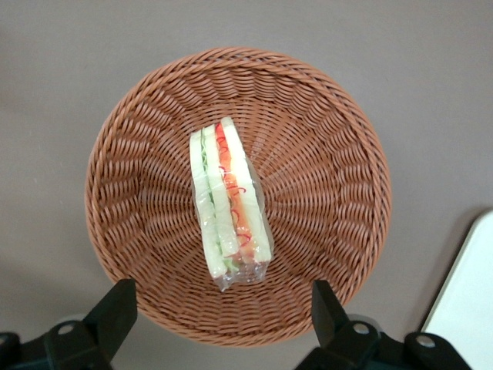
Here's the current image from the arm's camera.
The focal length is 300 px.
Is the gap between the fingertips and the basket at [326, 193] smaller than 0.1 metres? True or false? false
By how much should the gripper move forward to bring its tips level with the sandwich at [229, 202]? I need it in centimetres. Around 8.0 centimetres to go.
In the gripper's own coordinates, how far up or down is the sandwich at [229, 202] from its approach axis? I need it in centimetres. It's 2.9 centimetres up in the gripper's frame.
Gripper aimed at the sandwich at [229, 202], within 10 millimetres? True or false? false
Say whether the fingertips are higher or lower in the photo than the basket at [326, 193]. In the photo, the fingertips appear lower than the basket at [326, 193].
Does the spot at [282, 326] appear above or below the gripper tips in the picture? In the picture, the spot at [282, 326] is below the gripper tips.
